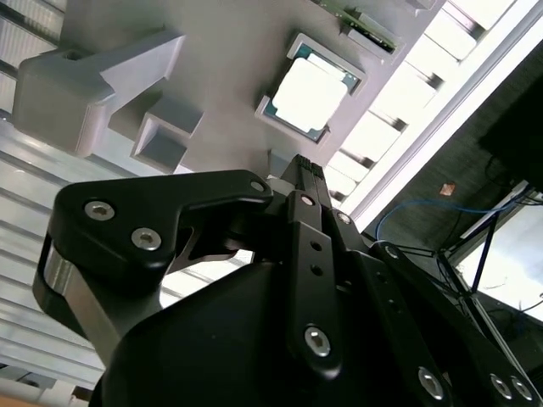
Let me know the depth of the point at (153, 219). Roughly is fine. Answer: I'd say 8 centimeters.
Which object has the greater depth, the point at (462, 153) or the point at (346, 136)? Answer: The point at (462, 153) is further.
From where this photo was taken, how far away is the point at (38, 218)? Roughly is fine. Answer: Approximately 32 centimeters.
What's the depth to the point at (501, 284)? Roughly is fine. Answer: 134 centimeters from the camera.
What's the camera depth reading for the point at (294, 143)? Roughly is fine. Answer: Estimated at 27 centimeters.
